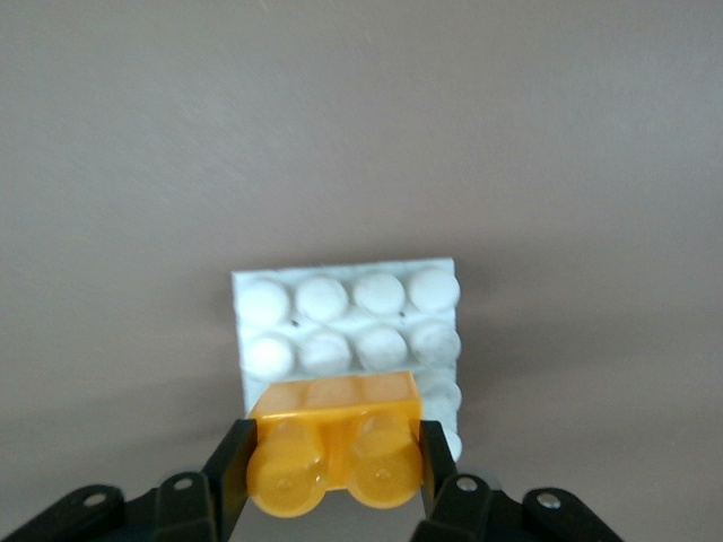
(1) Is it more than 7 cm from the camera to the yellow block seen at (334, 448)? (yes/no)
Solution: Yes
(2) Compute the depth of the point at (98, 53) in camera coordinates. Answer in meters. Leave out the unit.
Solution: 0.222
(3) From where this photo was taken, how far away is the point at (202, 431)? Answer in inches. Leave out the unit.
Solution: 10.3
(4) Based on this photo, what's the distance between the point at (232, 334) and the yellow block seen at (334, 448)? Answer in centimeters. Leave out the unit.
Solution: 12.3
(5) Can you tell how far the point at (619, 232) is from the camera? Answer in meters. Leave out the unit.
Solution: 0.282
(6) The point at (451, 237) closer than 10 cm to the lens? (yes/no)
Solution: No
